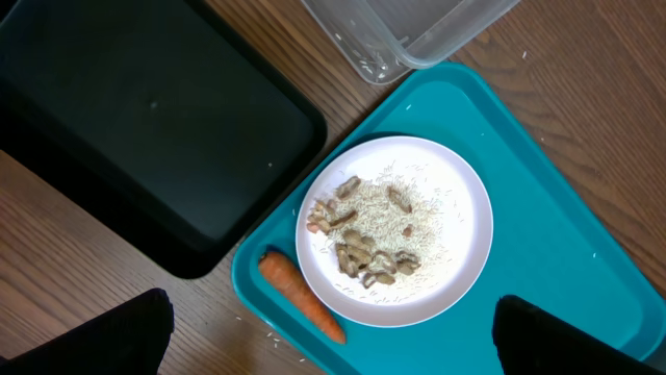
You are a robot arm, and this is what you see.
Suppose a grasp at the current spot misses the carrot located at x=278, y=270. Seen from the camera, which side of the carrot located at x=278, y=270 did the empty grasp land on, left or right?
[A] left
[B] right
[B]
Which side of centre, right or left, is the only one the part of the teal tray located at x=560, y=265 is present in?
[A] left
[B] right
[B]
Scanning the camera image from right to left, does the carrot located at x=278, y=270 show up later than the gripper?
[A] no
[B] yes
[B]
